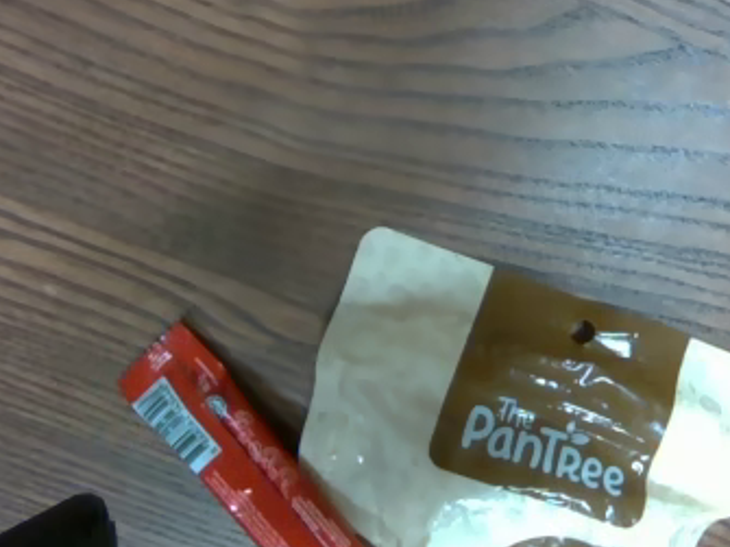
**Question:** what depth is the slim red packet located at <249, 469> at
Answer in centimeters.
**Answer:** approx. 23.5 cm

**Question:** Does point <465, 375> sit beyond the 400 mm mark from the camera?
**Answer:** no

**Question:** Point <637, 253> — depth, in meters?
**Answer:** approx. 0.223 m

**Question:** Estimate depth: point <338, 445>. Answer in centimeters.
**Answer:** approx. 23.1 cm

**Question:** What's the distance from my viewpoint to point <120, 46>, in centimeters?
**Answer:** approx. 23.7 cm

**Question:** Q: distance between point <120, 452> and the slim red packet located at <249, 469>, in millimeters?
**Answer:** approx. 52 mm

